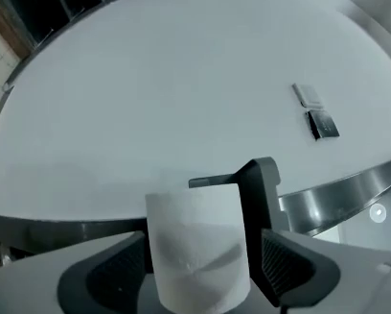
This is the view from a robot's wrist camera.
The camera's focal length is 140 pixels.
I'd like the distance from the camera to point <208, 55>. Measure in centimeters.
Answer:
39.7 cm.
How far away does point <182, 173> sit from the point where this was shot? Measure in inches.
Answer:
11.1 in.
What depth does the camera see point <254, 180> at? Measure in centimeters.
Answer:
16.1 cm.
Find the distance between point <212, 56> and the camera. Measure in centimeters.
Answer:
39.6 cm.
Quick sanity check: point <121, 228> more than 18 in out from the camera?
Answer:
No.
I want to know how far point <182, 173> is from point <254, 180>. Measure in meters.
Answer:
0.154 m.
